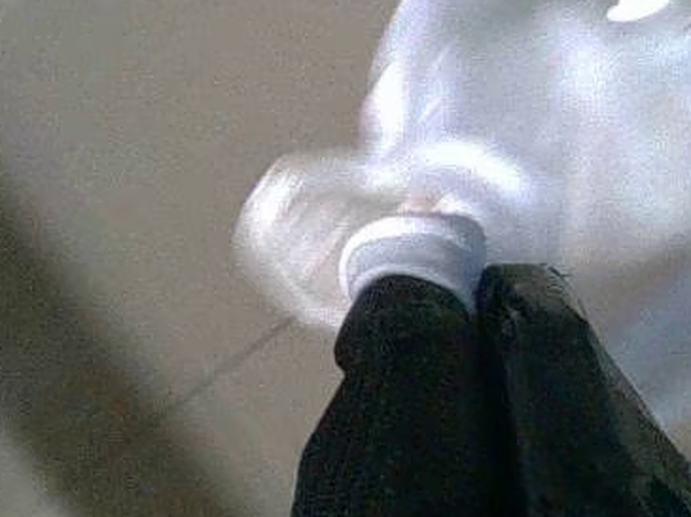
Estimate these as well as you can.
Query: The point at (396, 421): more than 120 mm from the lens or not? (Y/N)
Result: N
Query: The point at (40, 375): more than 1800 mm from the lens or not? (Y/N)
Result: N
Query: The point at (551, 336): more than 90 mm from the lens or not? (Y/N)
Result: N
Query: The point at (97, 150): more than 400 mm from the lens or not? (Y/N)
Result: Y
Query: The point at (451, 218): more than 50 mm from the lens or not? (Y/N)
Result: Y
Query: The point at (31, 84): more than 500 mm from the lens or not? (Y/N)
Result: Y
